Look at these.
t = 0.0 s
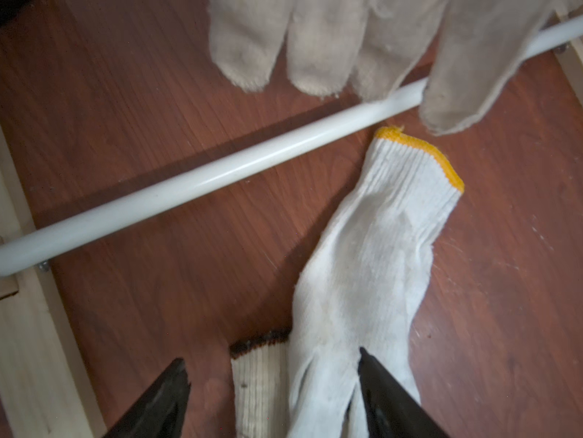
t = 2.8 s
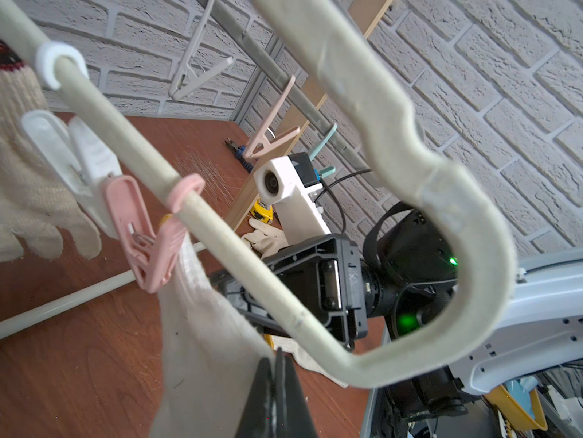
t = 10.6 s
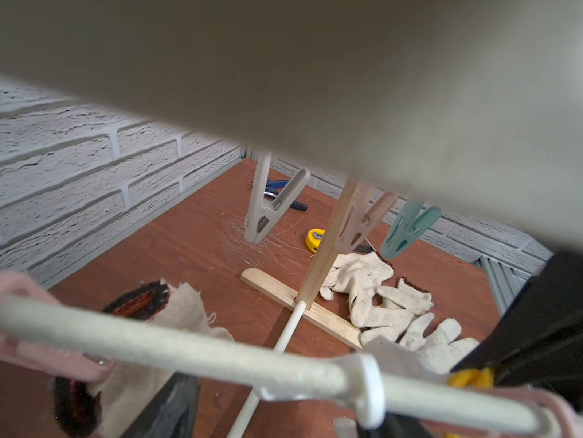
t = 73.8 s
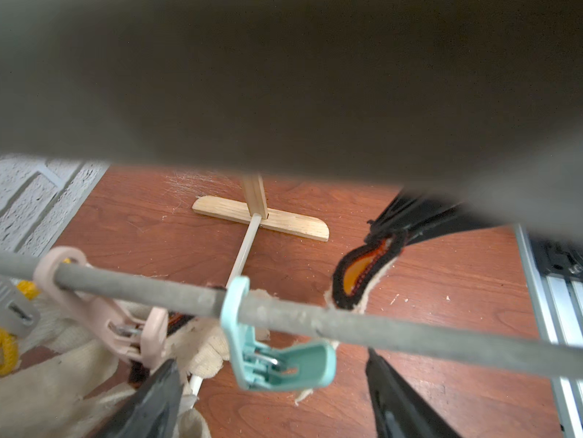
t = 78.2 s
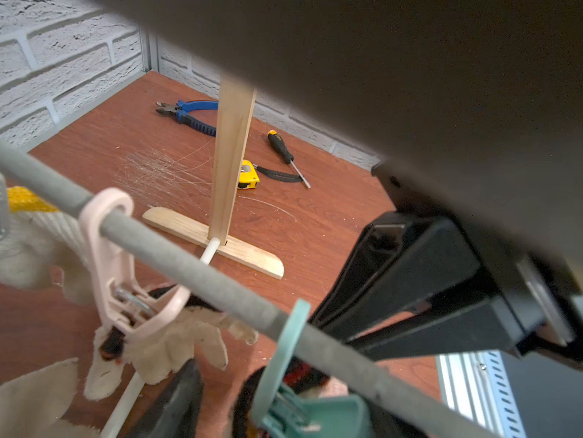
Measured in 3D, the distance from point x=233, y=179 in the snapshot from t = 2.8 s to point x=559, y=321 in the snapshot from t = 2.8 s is 58.6cm.
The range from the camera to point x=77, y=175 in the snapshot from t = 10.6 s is 33.2cm.
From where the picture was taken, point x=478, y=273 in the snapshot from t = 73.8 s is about 36.2cm away.
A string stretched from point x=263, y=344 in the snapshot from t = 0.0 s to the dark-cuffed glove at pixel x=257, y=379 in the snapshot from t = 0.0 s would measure 1.6cm.
